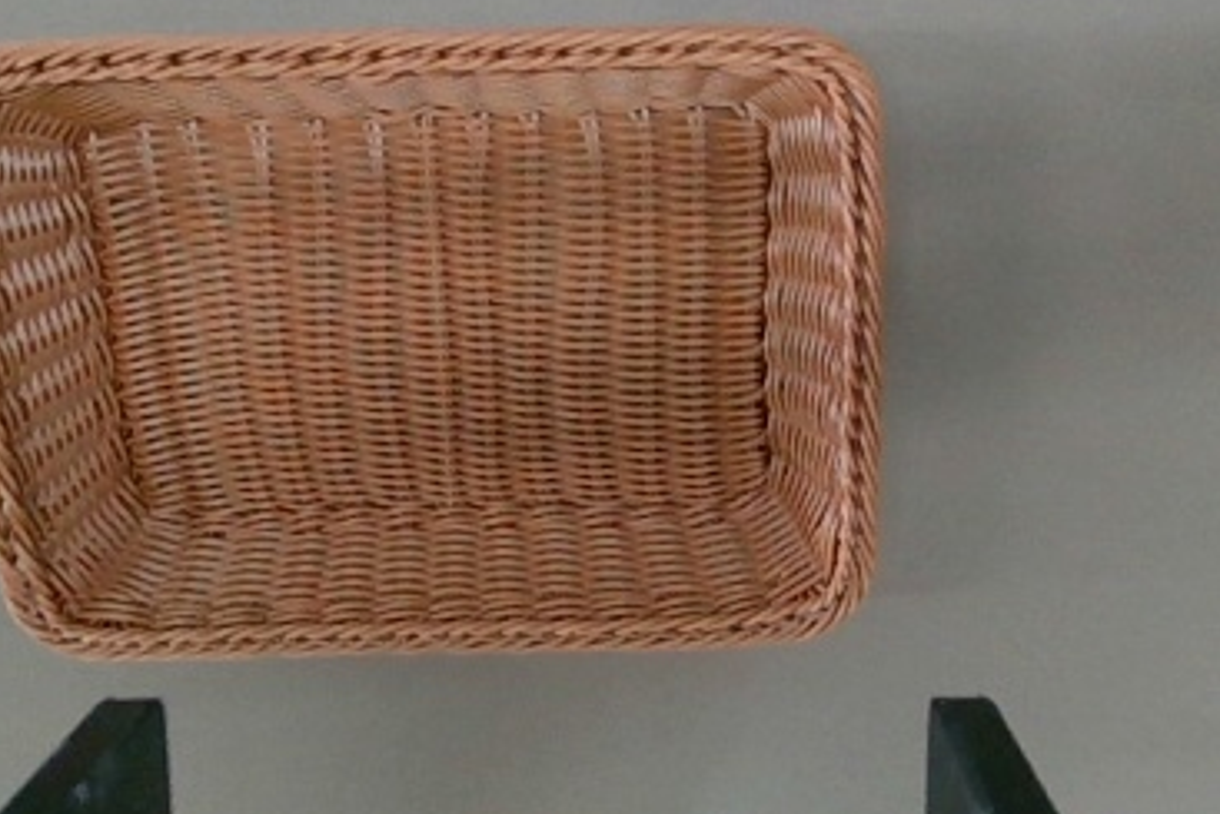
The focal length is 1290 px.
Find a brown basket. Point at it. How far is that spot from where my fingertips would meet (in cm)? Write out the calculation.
Where the fingertips would meet: at (551, 727), depth: about 16.4 cm
Brown basket: at (380, 340), depth: about 53.3 cm
Ahead = object depth - fingertip depth = 53.3 - 16.4 = 36.9 cm
Right of the fingertips: about -9.4 cm
Down from the fingertips: about -2.1 cm
Straight-line distance = sqrt(ahead^2 + right^2 + down^2) = sqrt(36.9^2 + (-9.4)^2 + (-2.1)^2) = 38.1 cm
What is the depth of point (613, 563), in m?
0.529
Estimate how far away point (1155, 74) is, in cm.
51.5
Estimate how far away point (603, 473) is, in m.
0.549
